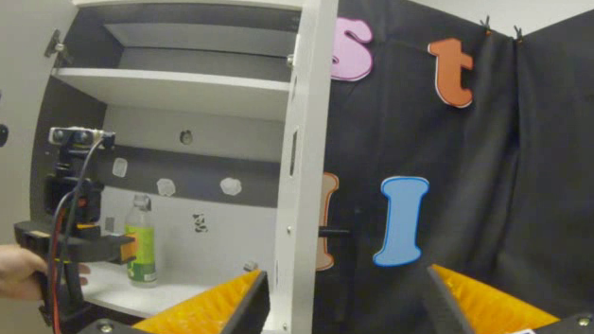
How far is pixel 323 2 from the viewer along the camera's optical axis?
0.700ft

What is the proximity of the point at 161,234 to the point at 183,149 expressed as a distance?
25.4 cm

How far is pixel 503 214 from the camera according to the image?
2.885ft

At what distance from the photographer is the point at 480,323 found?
0.282 ft

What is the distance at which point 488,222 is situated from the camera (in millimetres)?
882

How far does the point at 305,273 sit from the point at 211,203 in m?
0.587

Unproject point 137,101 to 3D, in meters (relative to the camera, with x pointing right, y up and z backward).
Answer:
(-0.389, 0.167, -0.648)

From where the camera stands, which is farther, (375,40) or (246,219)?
(375,40)

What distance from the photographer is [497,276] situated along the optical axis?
851 millimetres

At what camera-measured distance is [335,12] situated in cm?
21.3

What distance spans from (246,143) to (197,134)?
130 mm

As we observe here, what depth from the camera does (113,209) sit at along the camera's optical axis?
0.699 m

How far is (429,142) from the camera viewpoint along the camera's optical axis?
0.893 m

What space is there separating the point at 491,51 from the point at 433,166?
0.644m

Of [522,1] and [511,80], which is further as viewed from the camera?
[522,1]

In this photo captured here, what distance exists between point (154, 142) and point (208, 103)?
21.7 cm

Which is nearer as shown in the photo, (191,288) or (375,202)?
(191,288)

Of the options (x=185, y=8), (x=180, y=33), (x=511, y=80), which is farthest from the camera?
(x=511, y=80)

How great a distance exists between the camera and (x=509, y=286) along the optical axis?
2.599ft

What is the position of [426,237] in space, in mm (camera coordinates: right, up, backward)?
(399, -262, -877)

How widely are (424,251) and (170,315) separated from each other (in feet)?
3.029

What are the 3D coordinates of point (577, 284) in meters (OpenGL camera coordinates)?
(0.821, -0.438, -0.565)

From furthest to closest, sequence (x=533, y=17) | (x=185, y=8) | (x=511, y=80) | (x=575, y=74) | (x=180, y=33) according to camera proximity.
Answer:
(x=533, y=17), (x=511, y=80), (x=575, y=74), (x=180, y=33), (x=185, y=8)
